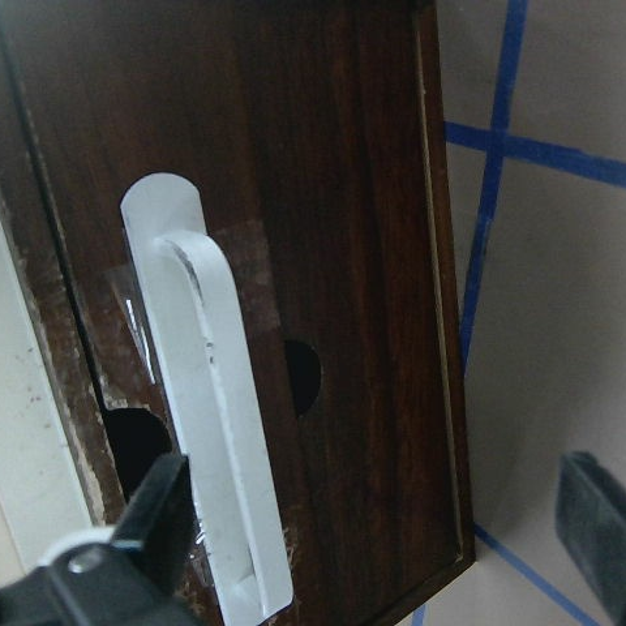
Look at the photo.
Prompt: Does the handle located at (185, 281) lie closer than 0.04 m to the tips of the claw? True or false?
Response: False

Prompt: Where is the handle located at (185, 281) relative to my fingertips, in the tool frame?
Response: Left 0.065 m, then up 0.036 m, then forward 0.069 m

